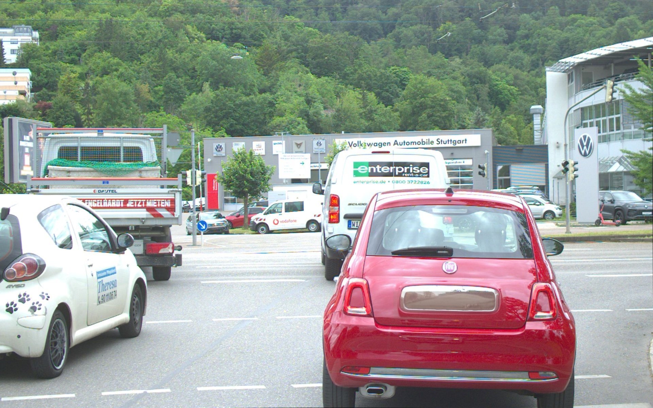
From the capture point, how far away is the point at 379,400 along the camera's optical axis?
7.01 m

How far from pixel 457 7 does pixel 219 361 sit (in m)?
23.2

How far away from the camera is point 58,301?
8.96 metres

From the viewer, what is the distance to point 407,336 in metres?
6.90

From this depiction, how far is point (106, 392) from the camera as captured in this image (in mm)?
8673

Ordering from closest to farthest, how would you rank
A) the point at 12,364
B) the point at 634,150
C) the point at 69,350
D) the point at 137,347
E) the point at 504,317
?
the point at 504,317, the point at 12,364, the point at 69,350, the point at 137,347, the point at 634,150

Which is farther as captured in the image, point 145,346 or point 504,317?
point 145,346

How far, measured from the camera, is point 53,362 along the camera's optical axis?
8.84m

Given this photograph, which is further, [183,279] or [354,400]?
[183,279]

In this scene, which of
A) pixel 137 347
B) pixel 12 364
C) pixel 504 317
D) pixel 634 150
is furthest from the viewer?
pixel 634 150

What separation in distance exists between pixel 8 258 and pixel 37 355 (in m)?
0.75

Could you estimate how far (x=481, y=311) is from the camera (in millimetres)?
6923

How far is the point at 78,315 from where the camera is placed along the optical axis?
9453 mm

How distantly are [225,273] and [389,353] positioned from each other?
40.6ft

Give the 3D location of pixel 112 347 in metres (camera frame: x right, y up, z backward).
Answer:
(-1.99, -1.38, -10.96)

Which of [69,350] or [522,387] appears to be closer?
[522,387]

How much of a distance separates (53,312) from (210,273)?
10.3m

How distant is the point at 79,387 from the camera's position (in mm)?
8913

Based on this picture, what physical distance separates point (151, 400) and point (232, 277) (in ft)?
33.6

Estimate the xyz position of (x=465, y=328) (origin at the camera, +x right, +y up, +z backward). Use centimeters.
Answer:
(82, -75, -682)

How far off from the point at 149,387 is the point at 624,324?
6.01 metres

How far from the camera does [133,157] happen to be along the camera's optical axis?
728 inches

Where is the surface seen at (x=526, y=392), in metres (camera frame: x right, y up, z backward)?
(1.18, -1.12, -6.78)
